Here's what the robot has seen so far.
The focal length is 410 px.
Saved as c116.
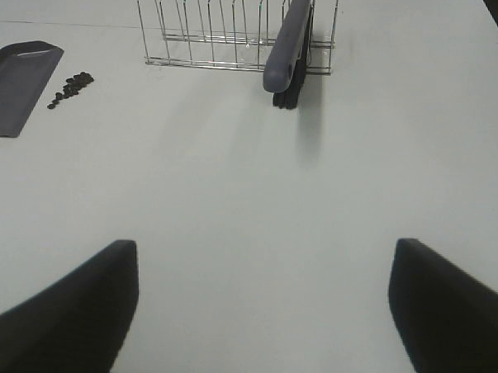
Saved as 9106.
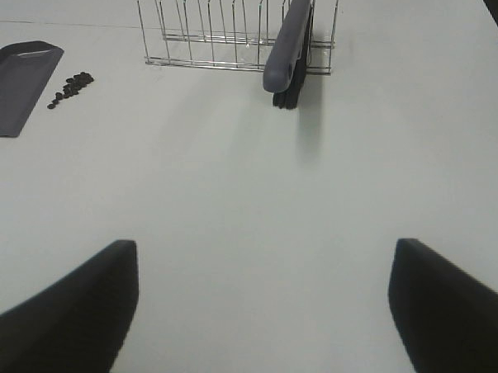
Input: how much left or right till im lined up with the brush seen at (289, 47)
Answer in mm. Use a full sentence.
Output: The TCP must translate sideways to align with the brush seen at (289, 47), by 35 millimetres right.
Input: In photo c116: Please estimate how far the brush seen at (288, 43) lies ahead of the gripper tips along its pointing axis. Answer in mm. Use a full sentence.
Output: The remaining forward travel before the fingers are even with the brush seen at (288, 43) is 371 millimetres.
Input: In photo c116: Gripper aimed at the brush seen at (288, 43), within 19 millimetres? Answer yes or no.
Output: no
